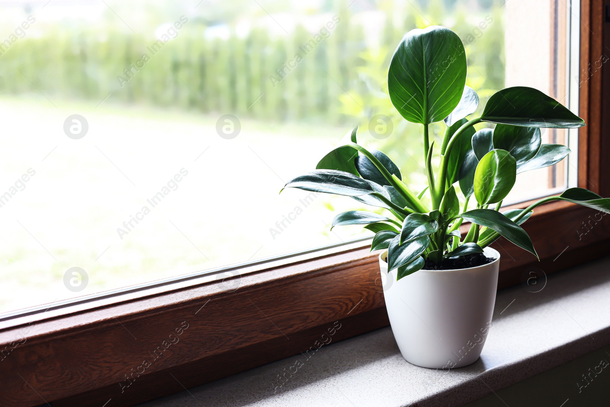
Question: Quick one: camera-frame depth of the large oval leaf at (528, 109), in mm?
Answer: 706 millimetres

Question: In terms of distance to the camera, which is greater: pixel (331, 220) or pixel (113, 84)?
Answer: pixel (331, 220)

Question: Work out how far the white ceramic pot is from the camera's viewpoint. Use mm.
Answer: 778 millimetres

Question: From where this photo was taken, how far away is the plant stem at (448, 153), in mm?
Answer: 764 millimetres

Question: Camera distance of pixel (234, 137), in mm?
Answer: 860 millimetres

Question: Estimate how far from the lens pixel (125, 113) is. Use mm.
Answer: 790 millimetres

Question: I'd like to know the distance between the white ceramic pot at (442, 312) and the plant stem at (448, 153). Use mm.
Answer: 190 millimetres

